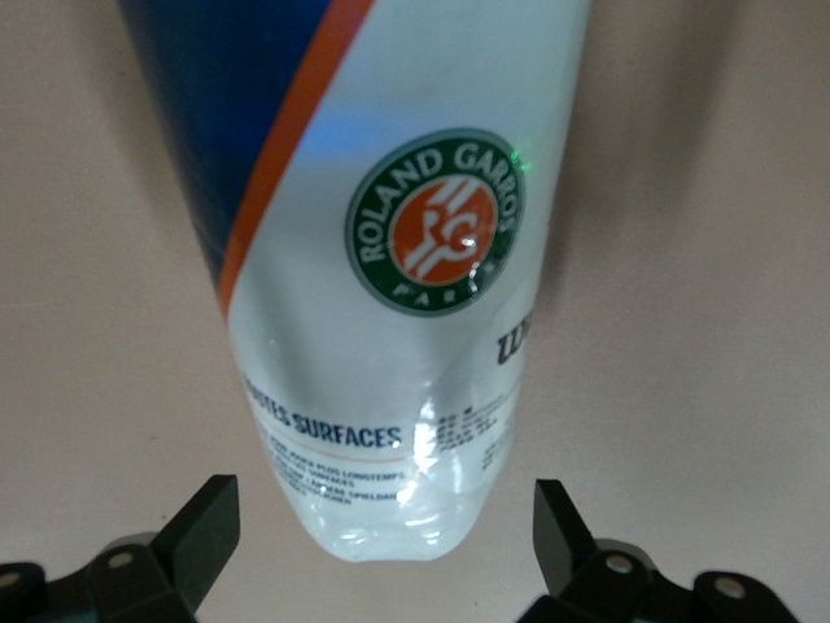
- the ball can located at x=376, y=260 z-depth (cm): 7.5
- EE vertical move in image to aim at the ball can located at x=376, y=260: up
